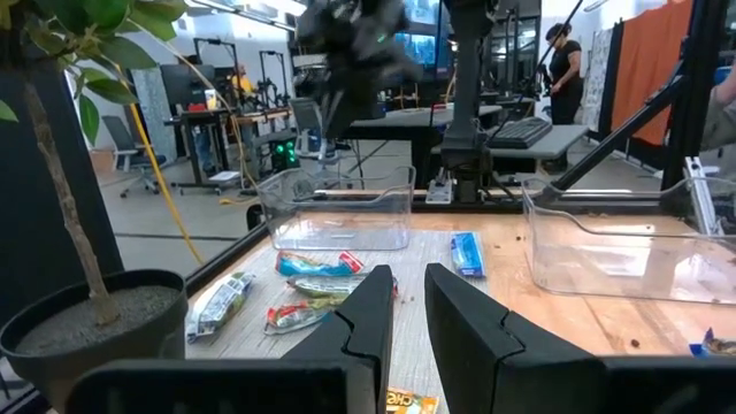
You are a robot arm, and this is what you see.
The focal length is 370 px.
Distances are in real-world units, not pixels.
From pixel (534, 265) to pixel (163, 369) it is 48.0 centimeters.
The camera sees pixel (503, 231) at a depth of 63.8 centimeters.
Pixel (69, 361) has a depth from the camera of 24.1 centimeters.
The estimated depth of pixel (163, 369) from the camera is 3.6 centimeters.
From the lens, pixel (229, 30) is about 447.2 centimeters away.
When pixel (365, 230) and pixel (534, 265) are compared by camera distance, the farther is pixel (365, 230).
Taking depth into account, pixel (503, 231) and pixel (365, 230) are 24.0 centimeters apart.
The segment joining pixel (69, 361) and pixel (229, 30) has a length of 503.9 centimeters.
